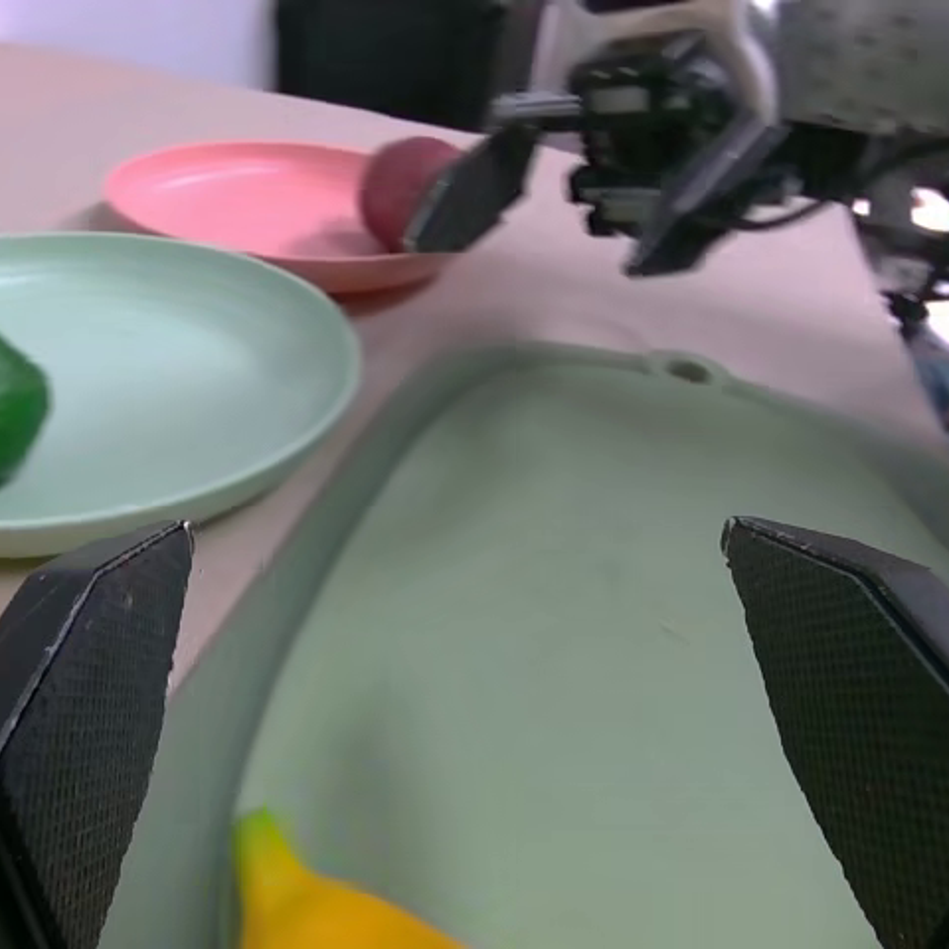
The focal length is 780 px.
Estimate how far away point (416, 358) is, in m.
0.314
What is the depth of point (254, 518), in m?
0.224
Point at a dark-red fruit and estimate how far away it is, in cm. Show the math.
Position in the image: (402, 188)
Endpoints: (370, 232), (427, 137)
Span in the image = sqrt((427 - 370)**2 + (232 - 137)**2) = 111 px
True span ~ 5.3 cm
Depth = focal length * true span / span in the image = 780 * 5.3 / 111 = 37.2 cm
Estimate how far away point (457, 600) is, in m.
0.207
